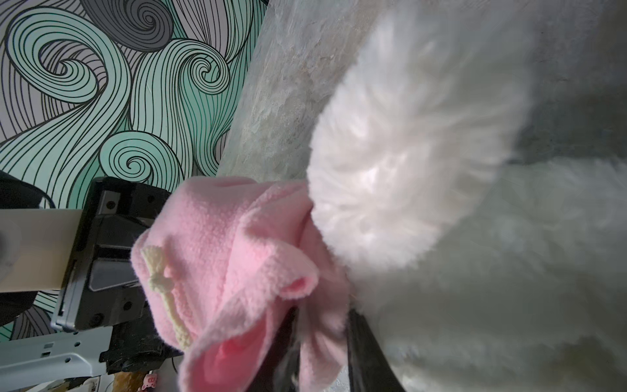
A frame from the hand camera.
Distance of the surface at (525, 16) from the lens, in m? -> 0.162m.
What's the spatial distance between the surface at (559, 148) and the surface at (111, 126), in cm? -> 77.5cm.
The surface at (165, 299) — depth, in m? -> 0.107m.
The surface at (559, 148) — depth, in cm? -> 13.4cm.
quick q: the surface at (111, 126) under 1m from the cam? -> Yes.
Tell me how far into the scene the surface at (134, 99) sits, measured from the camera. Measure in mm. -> 544mm.
